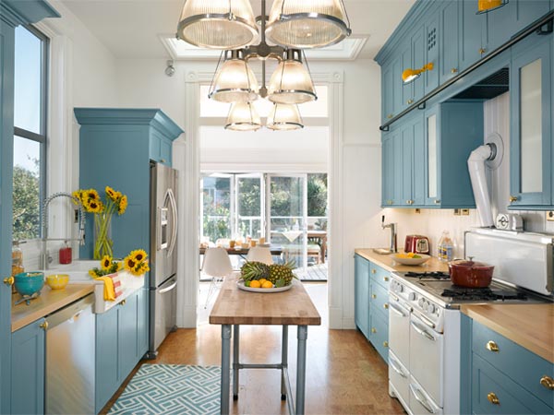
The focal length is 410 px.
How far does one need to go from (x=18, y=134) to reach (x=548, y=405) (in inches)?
137

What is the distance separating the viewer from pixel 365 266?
437cm

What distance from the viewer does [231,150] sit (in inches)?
328

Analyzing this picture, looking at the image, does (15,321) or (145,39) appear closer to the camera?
(15,321)

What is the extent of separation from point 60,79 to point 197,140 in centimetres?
167

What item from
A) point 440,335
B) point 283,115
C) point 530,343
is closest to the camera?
point 530,343

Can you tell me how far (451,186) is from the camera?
3.17 metres

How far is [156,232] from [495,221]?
2.86 metres

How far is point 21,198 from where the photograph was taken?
9.92 feet

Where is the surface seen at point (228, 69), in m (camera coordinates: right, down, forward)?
(-0.29, -0.81, 2.42)

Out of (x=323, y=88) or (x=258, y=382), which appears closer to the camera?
(x=258, y=382)

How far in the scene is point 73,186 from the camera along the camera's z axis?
367 cm

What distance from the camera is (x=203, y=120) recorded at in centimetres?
489

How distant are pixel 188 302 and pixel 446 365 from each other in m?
3.28

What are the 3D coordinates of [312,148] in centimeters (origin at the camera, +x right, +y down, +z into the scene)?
(72, -121, 837)

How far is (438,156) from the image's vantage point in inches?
127

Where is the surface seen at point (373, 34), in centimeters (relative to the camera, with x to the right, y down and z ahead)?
(98, -175, 415)

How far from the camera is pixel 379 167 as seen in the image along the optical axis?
489cm

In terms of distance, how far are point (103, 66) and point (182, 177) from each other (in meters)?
1.44

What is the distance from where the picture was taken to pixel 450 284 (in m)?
2.68

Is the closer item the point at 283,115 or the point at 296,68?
the point at 296,68

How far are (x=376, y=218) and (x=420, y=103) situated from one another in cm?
174

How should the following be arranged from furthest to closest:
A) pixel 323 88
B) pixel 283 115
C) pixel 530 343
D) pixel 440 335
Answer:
1. pixel 323 88
2. pixel 283 115
3. pixel 440 335
4. pixel 530 343
